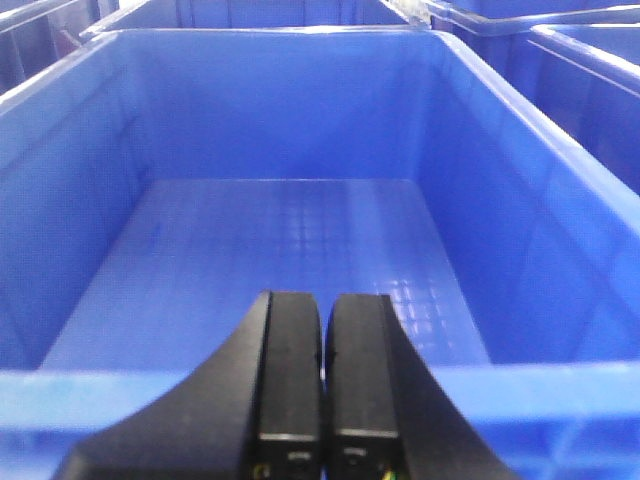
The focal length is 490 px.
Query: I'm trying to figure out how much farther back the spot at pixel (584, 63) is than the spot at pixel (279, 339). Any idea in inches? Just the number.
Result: 13.1
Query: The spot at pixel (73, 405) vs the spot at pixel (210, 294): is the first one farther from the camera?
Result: No
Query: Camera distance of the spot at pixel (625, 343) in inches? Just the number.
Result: 7.7
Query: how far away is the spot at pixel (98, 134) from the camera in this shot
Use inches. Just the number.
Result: 16.3
